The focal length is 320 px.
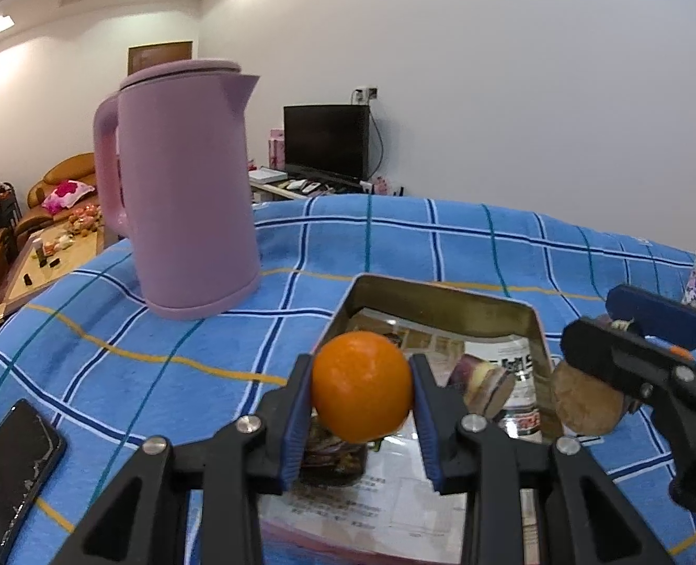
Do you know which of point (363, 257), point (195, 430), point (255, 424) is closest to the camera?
point (255, 424)

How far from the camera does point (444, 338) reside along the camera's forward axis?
0.847ft

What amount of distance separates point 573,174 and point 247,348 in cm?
140.8

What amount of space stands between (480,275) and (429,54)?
5.005 feet

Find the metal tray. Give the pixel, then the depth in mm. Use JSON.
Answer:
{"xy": [444, 300], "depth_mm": 250}

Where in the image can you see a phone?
(5, 485)

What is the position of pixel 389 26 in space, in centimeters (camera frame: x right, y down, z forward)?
(21.6, -144.1, 135.8)

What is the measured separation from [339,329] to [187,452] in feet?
0.543

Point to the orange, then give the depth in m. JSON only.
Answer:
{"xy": [362, 386], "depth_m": 0.096}

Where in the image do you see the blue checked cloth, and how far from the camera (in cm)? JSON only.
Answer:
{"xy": [423, 240], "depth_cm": 36.5}

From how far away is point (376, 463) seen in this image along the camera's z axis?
6.40 inches

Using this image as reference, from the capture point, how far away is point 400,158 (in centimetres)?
167.3

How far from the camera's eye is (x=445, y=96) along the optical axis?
1.338 m

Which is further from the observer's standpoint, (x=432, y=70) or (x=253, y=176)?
(x=253, y=176)

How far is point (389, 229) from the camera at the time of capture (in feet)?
1.217

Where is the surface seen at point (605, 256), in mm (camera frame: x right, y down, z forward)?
(368, -38, 347)

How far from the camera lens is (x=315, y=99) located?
1.962 meters

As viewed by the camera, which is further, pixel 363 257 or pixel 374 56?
pixel 374 56

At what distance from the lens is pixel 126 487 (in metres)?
0.049

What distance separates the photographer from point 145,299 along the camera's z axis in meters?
0.284

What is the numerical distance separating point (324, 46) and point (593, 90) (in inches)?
65.86

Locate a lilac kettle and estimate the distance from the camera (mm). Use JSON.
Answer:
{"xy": [188, 187], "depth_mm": 232}
